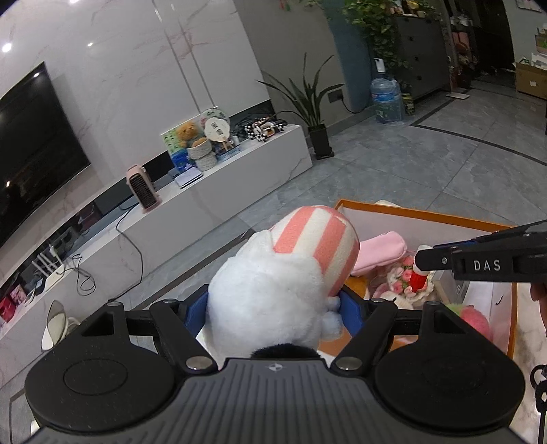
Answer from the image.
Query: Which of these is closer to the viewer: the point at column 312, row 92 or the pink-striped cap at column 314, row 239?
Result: the pink-striped cap at column 314, row 239
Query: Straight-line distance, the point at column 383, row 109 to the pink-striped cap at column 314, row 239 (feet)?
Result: 7.1 feet
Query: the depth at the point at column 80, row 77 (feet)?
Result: 3.0 feet
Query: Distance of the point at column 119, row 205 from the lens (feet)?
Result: 4.8 feet
